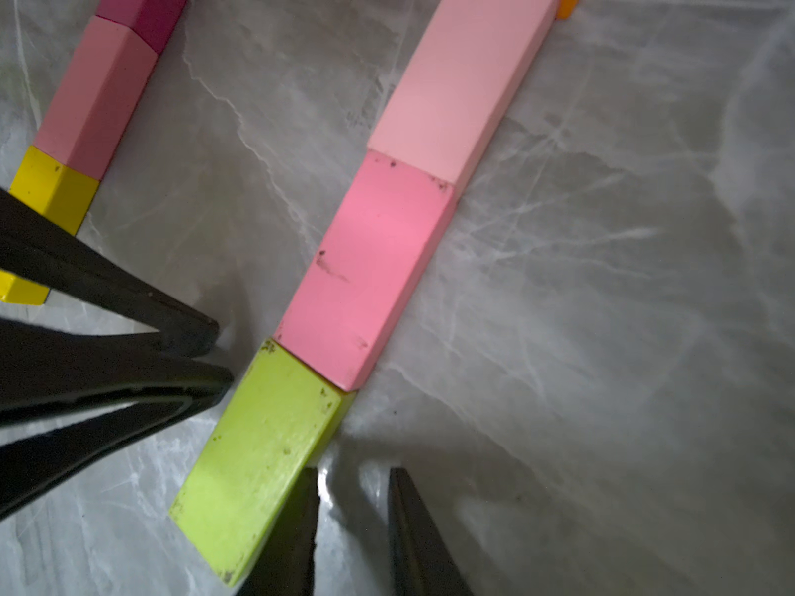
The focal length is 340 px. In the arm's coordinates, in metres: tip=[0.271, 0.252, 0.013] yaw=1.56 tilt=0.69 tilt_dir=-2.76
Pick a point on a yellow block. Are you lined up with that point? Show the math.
Yellow block: pixel (54, 185)
Going straight down, the gripper lands at: (362, 479)
Offset right in the picture ~ -0.130 m
Offset up in the picture ~ 0.100 m
Picture right, in the arm's axes = (cos(yaw), sin(yaw)) = (cos(1.56), sin(1.56)) = (0.011, 1.000)
Picture up, in the arm's axes = (-sin(yaw), cos(yaw)) = (-1.000, 0.011)
Move = offset right * picture right + offset up * picture up = -0.130 * (0.011, 1.000) + 0.100 * (-1.000, 0.011) = (-0.101, -0.129) m
Target = tip + move = (0.271, 0.252) + (-0.101, -0.129) = (0.170, 0.123) m
Distance to move = sqrt((-0.101)**2 + (-0.129)**2) = 0.164 m
Lined up (within 0.02 m)? 0.164 >= 0.02, so no
